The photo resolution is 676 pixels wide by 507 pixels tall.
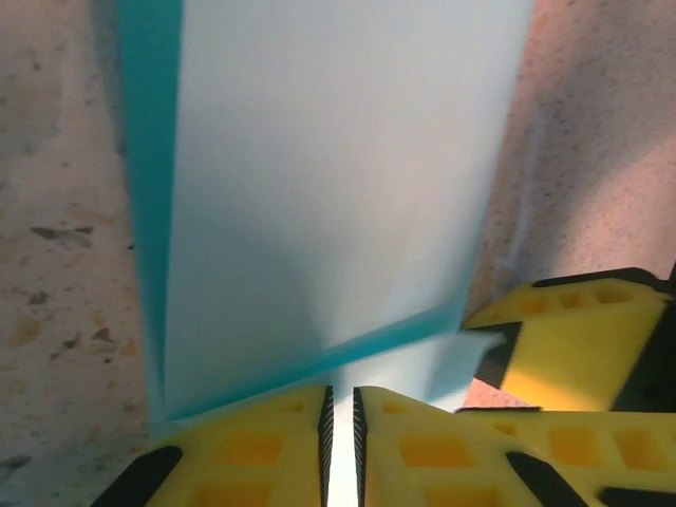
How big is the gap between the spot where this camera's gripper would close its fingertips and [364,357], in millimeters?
19

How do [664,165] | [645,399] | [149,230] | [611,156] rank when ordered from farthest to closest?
[664,165] → [611,156] → [645,399] → [149,230]

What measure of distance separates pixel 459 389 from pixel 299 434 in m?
0.093

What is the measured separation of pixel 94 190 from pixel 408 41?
0.066 meters

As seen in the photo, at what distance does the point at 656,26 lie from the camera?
0.173m

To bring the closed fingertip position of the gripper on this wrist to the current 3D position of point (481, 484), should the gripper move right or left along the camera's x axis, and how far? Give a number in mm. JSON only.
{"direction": "right", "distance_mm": 19}

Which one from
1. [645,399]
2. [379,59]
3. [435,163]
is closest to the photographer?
[379,59]

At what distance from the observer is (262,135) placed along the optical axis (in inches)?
2.74

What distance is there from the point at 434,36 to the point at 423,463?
8.4 centimetres

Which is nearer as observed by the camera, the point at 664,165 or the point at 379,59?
the point at 379,59

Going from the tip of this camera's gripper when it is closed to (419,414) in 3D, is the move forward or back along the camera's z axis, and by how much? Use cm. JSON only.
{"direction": "back", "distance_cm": 1.9}

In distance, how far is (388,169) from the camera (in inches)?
3.65

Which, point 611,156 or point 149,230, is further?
point 611,156

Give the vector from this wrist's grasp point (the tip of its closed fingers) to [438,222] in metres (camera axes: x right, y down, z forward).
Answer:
(0.026, -0.043, 0.019)

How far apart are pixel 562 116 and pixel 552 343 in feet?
0.254

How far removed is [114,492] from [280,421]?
26 millimetres

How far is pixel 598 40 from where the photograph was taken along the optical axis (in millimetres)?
140

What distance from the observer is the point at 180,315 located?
0.069 metres

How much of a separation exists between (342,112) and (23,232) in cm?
5.5

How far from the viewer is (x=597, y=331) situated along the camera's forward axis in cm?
12.8

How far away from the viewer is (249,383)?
8.5cm

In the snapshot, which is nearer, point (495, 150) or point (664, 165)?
point (495, 150)

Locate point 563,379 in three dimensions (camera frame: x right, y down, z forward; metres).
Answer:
(0.076, 0.043, 0.137)

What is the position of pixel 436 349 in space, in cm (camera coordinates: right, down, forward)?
(3.2, 3.2, 13.5)

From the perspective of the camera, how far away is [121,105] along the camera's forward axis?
5.3 cm

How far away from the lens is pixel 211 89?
6.1cm

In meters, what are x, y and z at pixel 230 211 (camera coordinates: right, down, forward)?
(-0.018, -0.007, 0.070)
